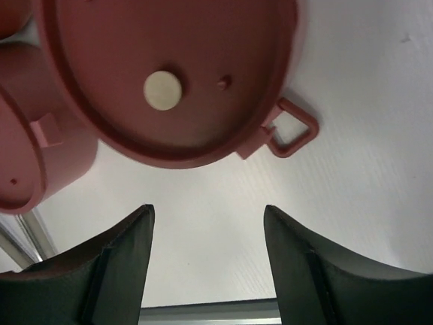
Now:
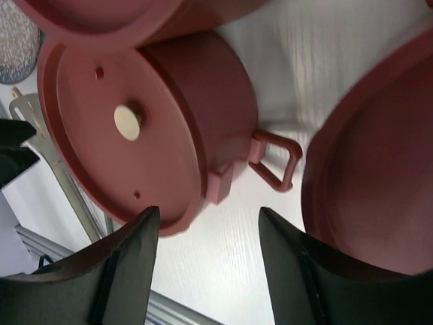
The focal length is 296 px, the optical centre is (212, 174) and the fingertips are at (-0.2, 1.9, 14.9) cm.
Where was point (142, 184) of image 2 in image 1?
[12, 171]
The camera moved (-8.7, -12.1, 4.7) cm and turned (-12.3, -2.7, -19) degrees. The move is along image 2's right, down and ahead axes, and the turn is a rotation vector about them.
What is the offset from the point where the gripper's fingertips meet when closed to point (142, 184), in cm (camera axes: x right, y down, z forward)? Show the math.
Same point in image 1: (12, 171)
Lens distortion: small
With the camera's turn undone = (12, 171) rotated by (12.3, 2.7, 19) degrees = (45, 44)
Shift in y = 44 - 184 = -140 px
Pixels from centre = 44 - 174 = -130 px
Depth = (focal length * move down - pixels from centre * move ahead) / shift = (296 * (-12.1) - (-130) * 4.7) / (-140) = (-3581.6 - (-611)) / (-140) = -2970.6 / (-140) = 21.2 cm
Right of the camera = (x - centre x) * depth / focal length = (142 - 212) * 21.2 / 296 = -5.0 cm
Down from the camera = (y - centre y) * depth / focal length = (184 - 174) * 21.2 / 296 = 0.7 cm
Offset = (right, down, depth) - fingertips = (-5.0, 0.7, 21.2) - (-0.2, 1.9, 14.9) = (-4.8, -1.2, 6.3) cm
Is that point where the fingertips would close? no
